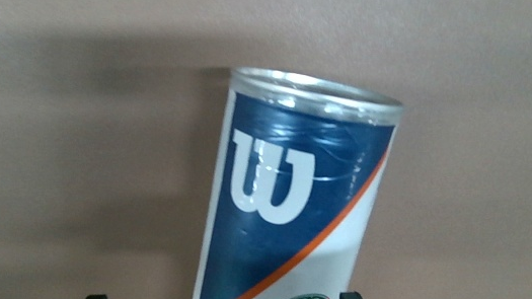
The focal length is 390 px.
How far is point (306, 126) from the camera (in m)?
0.143
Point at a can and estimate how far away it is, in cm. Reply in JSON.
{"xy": [305, 141], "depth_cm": 14.4}
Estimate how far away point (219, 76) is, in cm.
20.0
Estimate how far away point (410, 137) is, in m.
0.211
